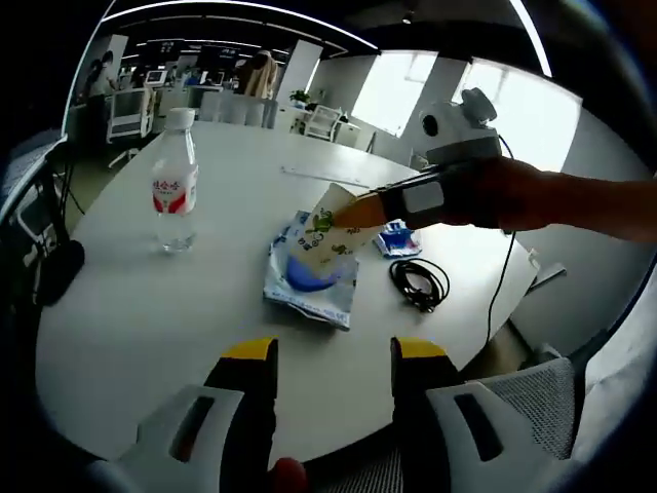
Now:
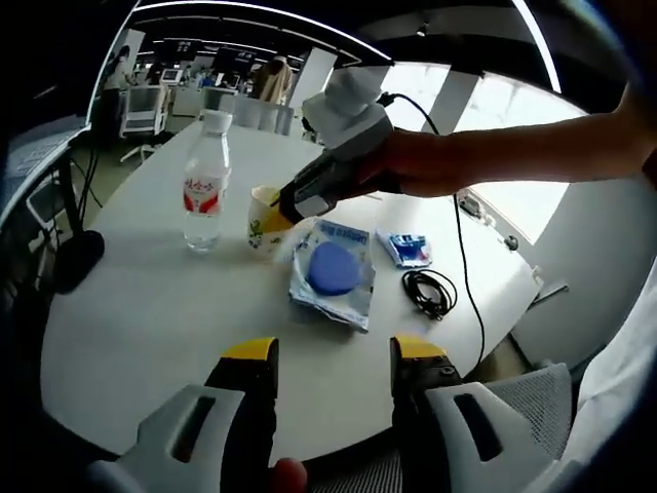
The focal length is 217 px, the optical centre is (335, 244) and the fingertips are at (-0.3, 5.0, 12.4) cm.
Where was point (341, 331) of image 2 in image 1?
[322, 329]
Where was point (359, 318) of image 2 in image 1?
[340, 315]
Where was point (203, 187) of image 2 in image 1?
[169, 186]
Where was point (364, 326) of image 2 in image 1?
[346, 323]
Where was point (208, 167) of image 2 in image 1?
[175, 166]
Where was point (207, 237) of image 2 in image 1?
[182, 238]
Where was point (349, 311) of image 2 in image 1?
[329, 307]
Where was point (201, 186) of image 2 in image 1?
[167, 185]
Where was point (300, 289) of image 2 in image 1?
[276, 286]
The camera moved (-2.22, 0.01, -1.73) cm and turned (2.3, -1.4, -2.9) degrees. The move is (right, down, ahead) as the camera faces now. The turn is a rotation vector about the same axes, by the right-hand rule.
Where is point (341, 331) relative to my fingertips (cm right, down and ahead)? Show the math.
Match in image 1: (322, 329)
Lens distortion: too large to triangulate
Depth by eye ~ 24.5 cm
Right of the camera ~ 0.7 cm
Down from the camera ~ 10.3 cm
From the fingertips = (right, down, depth) - fingertips = (0.7, 10.3, 24.5) - (-0.3, 5.0, 12.4) = (1.0, 5.3, 12.1) cm
Is that point where the fingertips would close? no
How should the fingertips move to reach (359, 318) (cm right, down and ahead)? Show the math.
Match in image 1: (340, 315)
Lens distortion: too large to triangulate
Depth by eye ~ 25.3 cm
Right of the camera ~ 3.0 cm
Down from the camera ~ 9.0 cm
From the fingertips = (right, down, depth) - fingertips = (3.0, 9.0, 25.3) - (-0.3, 5.0, 12.4) = (3.3, 4.0, 12.9) cm
Is that point where the fingertips would close? no
